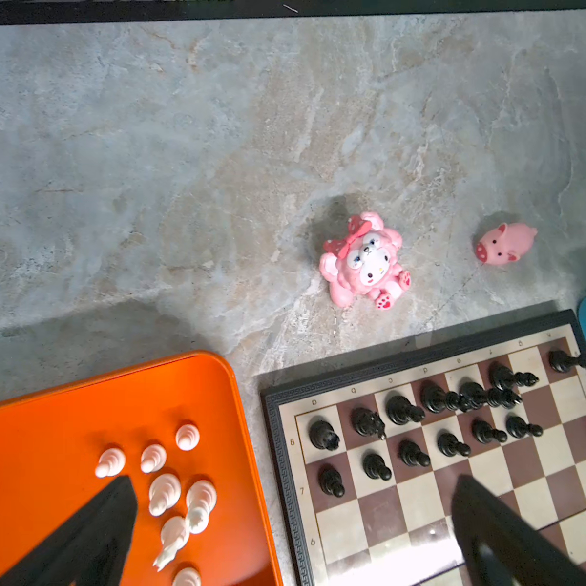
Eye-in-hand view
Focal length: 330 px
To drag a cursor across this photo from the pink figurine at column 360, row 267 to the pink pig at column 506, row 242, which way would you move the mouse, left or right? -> right
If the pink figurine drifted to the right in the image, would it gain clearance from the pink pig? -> no
